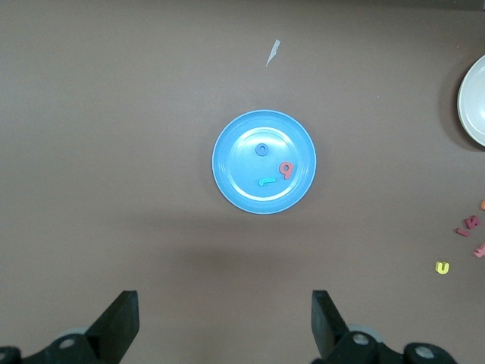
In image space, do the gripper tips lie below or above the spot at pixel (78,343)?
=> In the image, the gripper tips are above the spot at pixel (78,343).
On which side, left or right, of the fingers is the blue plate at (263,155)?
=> My answer: right.
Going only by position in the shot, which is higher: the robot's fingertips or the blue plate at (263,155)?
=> In the shot, the blue plate at (263,155) appears higher than the robot's fingertips.
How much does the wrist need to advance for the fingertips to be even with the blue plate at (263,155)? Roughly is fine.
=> About 42 cm along the axis.
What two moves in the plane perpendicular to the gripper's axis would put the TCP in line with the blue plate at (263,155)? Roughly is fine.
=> The gripper should go 5 cm to the right and 8 cm up.
